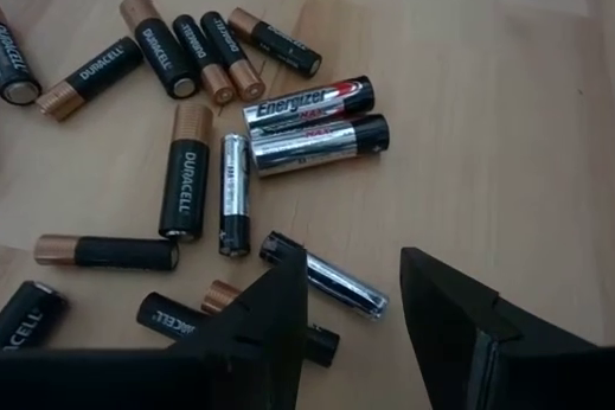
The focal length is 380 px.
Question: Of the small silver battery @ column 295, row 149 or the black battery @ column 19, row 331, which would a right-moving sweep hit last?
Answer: The small silver battery.

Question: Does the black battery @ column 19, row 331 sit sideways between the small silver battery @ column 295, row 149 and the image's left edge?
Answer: Yes.

